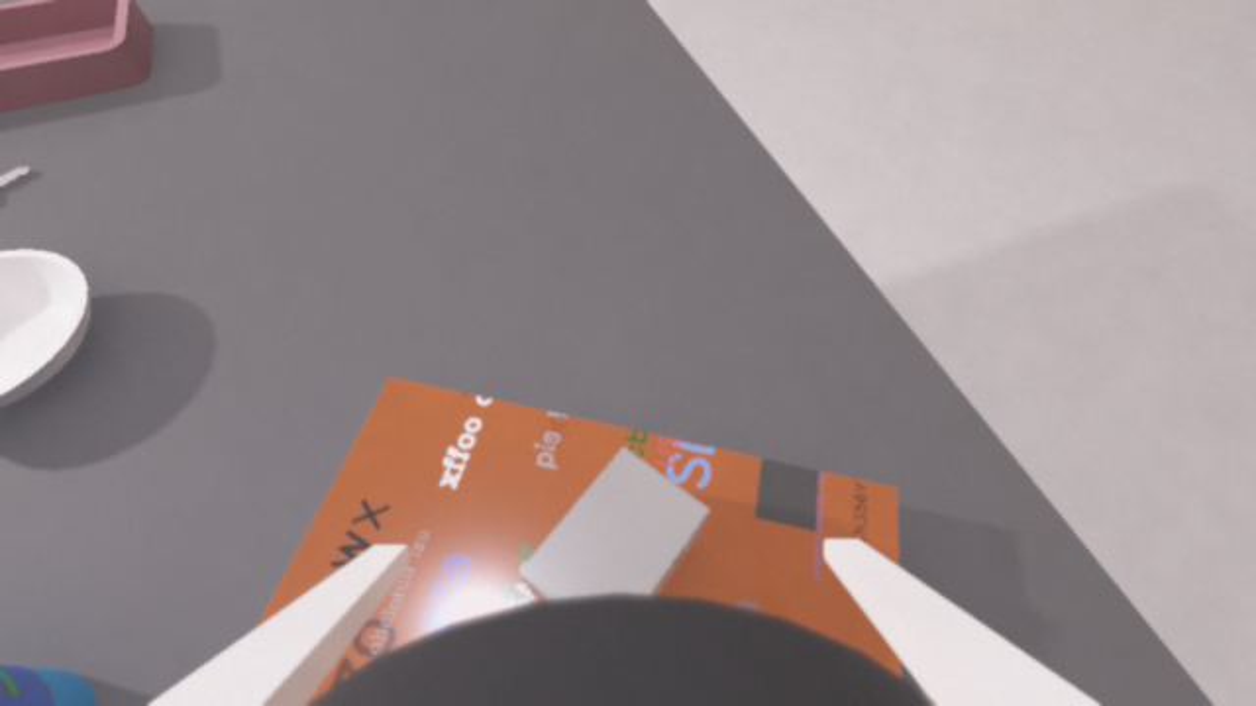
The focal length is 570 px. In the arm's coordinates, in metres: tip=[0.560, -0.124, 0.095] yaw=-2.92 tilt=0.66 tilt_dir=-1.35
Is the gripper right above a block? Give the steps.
Block: at (617, 536)
Spot straight below the gripper: (618, 559)
Offset right in the picture: about 0.000 m
Offset up in the picture: about 0.006 m
Picture right, in the arm's axes = (cos(yaw), sin(yaw)) = (cos(-2.92), sin(-2.92)) = (-0.976, -0.220)
Picture up, in the arm's axes = (-sin(yaw), cos(yaw)) = (0.220, -0.976)
Move = offset right * picture right + offset up * picture up = 0.000 * (-0.976, -0.220) + 0.006 * (0.220, -0.976) = (0.001, -0.006) m
Goal = tip + move = (0.560, -0.124) + (0.001, -0.006) = (0.561, -0.130) m
Distance to move = sqrt(0.001^2 + (-0.006)^2) = 0.006 m
Lined up (within 0.02 m)? 0.006 < 0.02, so yes
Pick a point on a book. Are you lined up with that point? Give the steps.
Book: at (526, 477)
Spot straight below the gripper: (618, 559)
Offset right in the picture: about -0.029 m
Offset up in the picture: about 0.032 m
Picture right, in the arm's axes = (cos(yaw), sin(yaw)) = (cos(-2.92), sin(-2.92)) = (-0.976, -0.220)
Picture up, in the arm's axes = (-sin(yaw), cos(yaw)) = (0.220, -0.976)
Move = offset right * picture right + offset up * picture up = -0.029 * (-0.976, -0.220) + 0.032 * (0.220, -0.976) = (0.035, -0.025) m
Goal = tip + move = (0.560, -0.124) + (0.035, -0.025) = (0.595, -0.149) m
Distance to move = sqrt(0.035^2 + (-0.025)^2) = 0.043 m
Lined up (within 0.02 m)? 0.043 >= 0.02, so no
